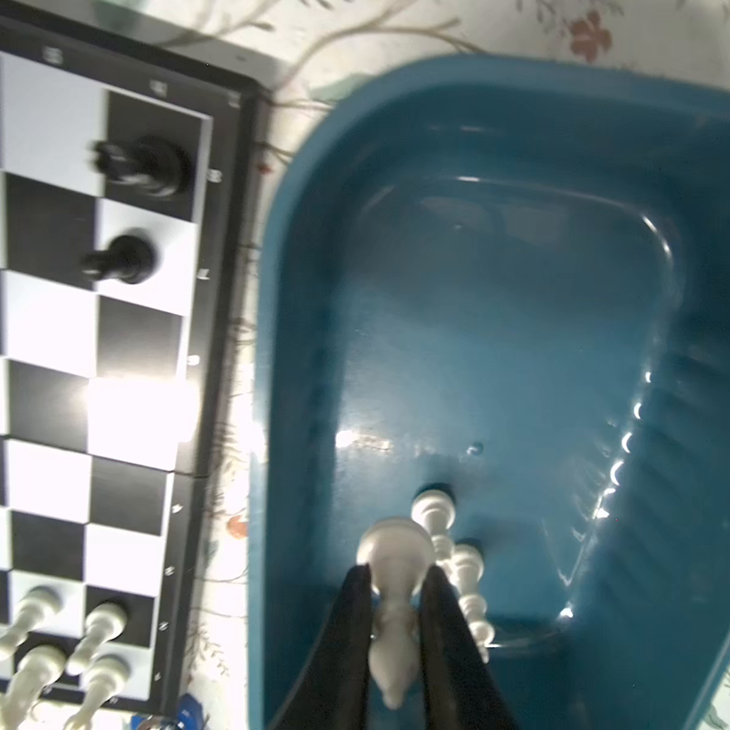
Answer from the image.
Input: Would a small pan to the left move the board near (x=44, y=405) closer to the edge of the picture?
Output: no
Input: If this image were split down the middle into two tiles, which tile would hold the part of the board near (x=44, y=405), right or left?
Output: left
